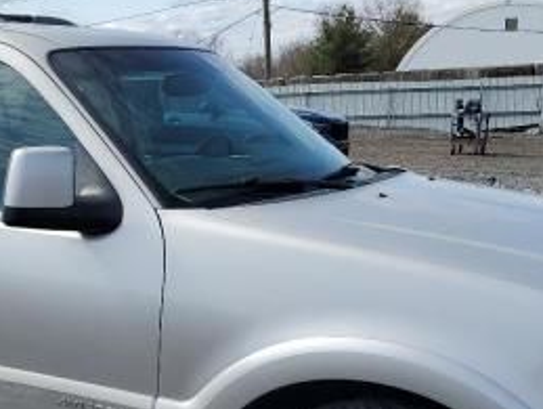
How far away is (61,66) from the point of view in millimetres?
3737

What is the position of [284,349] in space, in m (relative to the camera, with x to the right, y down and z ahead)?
(0.03, 0.39, 3.11)

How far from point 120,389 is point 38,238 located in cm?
53

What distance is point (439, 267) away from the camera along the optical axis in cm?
311

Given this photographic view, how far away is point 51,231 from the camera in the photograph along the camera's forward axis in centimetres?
344

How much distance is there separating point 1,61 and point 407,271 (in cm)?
156

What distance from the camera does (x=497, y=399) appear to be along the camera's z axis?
2.90 metres

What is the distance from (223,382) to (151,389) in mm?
246

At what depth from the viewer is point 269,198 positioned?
3650 mm

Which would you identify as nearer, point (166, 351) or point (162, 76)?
point (166, 351)

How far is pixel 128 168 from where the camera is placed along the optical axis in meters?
3.46

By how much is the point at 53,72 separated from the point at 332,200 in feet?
3.23

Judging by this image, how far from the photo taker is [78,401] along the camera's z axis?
340cm

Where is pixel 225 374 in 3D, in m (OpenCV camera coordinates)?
(-0.13, 0.47, 3.18)

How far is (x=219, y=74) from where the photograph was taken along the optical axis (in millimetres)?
4459

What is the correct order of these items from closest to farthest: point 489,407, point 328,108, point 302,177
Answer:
point 489,407 < point 302,177 < point 328,108

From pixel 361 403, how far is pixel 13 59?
1616 millimetres

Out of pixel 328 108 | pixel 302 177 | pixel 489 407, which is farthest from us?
pixel 328 108

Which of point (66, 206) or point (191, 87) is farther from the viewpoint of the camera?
point (191, 87)

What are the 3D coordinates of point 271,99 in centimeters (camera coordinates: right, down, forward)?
(-1, -41, 465)

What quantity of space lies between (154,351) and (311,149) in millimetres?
1281

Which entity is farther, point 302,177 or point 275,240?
point 302,177

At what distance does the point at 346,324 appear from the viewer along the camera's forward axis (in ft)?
10.1
